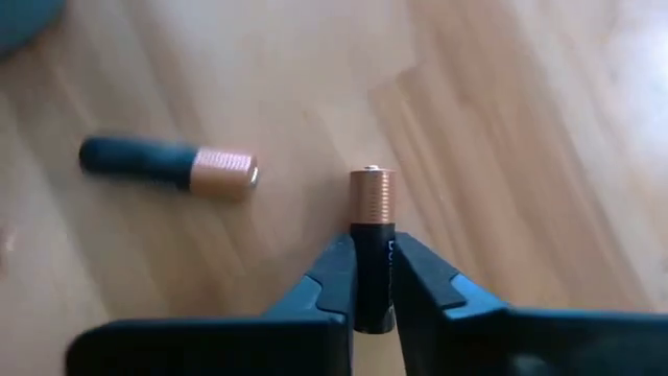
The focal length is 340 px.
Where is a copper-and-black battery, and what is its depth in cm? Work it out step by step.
Location: (372, 181)
Opposite edges: (372, 166), (372, 333)
Size in the image = 333 − 166 = 167 px
Actual size ≈ 4.7 cm
Depth = focal length × actual size ÷ size in the image = 340 × 4.7 ÷ 167 = 9.6 cm
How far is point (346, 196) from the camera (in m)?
0.107
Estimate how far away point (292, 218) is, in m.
0.106
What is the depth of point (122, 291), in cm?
10.1
